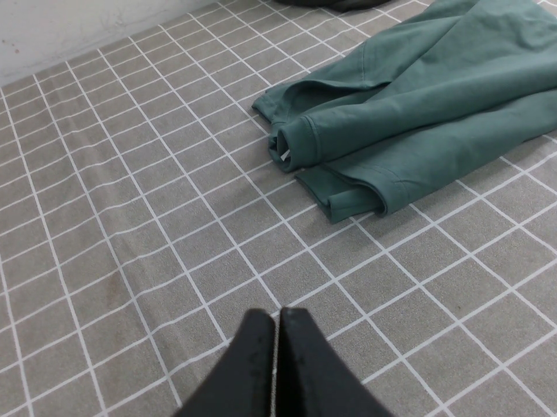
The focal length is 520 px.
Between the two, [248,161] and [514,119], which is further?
[248,161]

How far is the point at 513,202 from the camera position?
436 millimetres

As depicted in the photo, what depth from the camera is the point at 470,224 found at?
42.6 centimetres

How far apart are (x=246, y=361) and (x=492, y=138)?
41.5 cm

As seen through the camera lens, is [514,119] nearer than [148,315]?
No

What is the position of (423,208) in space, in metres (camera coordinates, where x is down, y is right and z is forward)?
(0.000, 0.123, 0.447)

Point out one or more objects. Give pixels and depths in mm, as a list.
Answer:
- rolled cuff (294,142): 459 mm

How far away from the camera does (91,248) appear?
47.4cm

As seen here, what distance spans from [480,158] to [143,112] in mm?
380

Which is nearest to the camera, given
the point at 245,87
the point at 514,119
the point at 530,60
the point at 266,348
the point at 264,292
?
the point at 266,348

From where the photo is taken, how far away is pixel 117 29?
76.4cm

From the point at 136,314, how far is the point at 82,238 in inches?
4.51

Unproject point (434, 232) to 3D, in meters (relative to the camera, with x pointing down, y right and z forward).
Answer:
(0.019, 0.126, 0.426)

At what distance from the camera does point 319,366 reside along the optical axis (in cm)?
8.8

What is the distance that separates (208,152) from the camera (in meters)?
0.548

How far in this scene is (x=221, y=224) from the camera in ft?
1.542

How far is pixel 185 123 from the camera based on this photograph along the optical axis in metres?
0.592

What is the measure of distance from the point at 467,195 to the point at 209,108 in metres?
0.305
